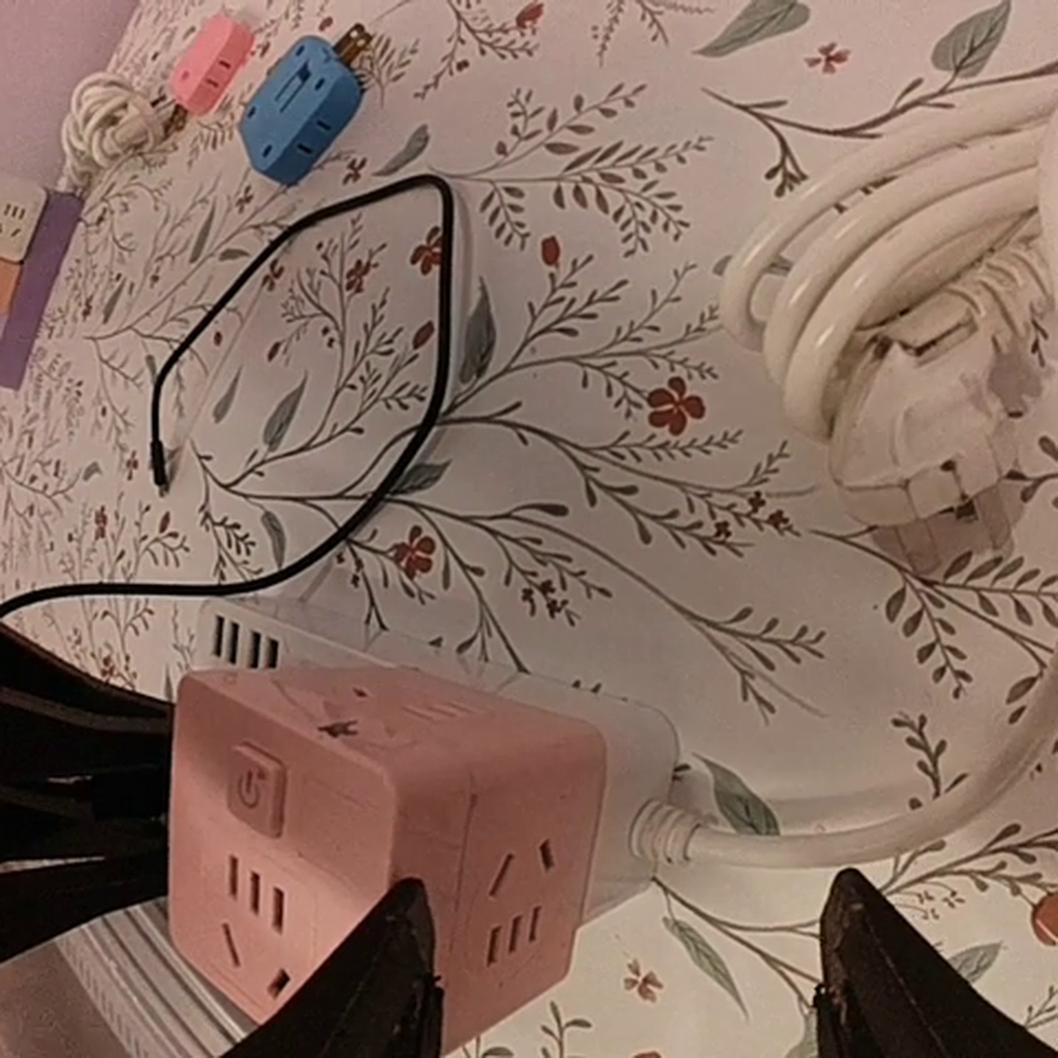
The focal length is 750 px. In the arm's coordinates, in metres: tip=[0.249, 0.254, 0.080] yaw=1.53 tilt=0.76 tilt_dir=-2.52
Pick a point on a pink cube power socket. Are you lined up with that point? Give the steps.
Pink cube power socket: pixel (327, 783)
Going straight down, the gripper lands at: (788, 803)
Offset right in the image ≈ -0.037 m
Offset up in the image ≈ 0.017 m
Image right, in the arm's axes = (cos(yaw), sin(yaw)) = (cos(1.53), sin(1.53)) = (0.041, 0.999)
Image up, in the arm's axes = (-sin(yaw), cos(yaw)) = (-0.999, 0.041)
Move = offset right · image right + offset up · image up = -0.037 · (0.041, 0.999) + 0.017 · (-0.999, 0.041) = (-0.019, -0.036) m
Target = tip + move = (0.249, 0.254) + (-0.019, -0.036) = (0.230, 0.218) m
Distance to move = √((-0.019)² + (-0.036)²) = 0.041 m
Lined up (within 0.02 m)? 0.041 ≥ 0.02, so no
